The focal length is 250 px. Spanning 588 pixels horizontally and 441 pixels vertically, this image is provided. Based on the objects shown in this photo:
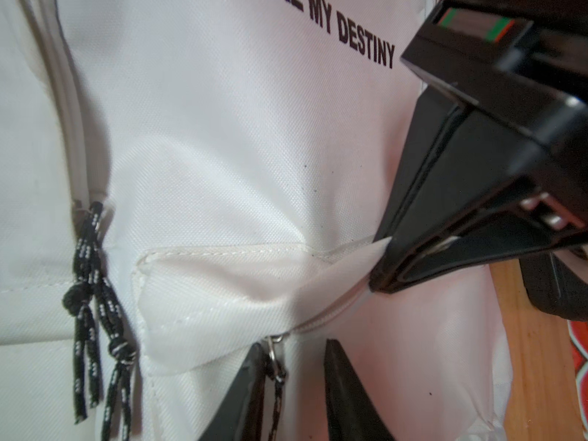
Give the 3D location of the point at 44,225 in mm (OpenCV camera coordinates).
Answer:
(-104, 2, 104)

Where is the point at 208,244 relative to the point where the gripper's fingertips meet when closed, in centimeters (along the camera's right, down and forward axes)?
(-3.5, -3.8, 0.7)

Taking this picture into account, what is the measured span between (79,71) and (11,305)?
9.7 cm

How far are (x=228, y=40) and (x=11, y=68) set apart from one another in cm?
8.4

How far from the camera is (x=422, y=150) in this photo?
83 mm

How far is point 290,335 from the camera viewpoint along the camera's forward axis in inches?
3.42

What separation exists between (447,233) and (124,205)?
0.419 feet

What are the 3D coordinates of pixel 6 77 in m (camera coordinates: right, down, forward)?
(-0.112, -0.052, 0.095)

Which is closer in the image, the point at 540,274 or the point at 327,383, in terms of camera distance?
the point at 327,383

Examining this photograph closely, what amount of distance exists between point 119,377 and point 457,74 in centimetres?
16.1

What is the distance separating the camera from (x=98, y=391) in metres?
0.11

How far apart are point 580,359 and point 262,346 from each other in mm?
516

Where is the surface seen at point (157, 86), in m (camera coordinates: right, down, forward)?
(-0.059, -0.054, 0.106)

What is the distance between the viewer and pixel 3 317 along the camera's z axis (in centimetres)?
10.4

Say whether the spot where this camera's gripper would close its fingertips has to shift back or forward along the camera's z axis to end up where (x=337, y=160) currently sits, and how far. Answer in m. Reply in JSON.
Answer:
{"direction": "forward", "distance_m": 0.020}

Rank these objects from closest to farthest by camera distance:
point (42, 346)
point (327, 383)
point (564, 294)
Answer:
1. point (327, 383)
2. point (42, 346)
3. point (564, 294)

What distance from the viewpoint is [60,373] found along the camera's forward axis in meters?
0.11

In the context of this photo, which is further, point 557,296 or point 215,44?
point 557,296

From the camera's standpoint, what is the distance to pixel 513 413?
0.27 metres

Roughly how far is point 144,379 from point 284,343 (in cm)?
6.4

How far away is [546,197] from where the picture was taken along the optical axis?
62 millimetres

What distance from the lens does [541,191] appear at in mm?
60

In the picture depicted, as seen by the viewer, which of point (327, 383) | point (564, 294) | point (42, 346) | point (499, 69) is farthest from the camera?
point (564, 294)

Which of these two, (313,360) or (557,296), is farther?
(557,296)

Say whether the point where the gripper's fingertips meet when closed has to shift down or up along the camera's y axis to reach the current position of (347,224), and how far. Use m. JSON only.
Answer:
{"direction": "up", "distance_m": 0.046}

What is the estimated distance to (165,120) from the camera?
10.7 centimetres

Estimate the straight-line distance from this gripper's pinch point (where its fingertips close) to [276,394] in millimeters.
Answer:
14
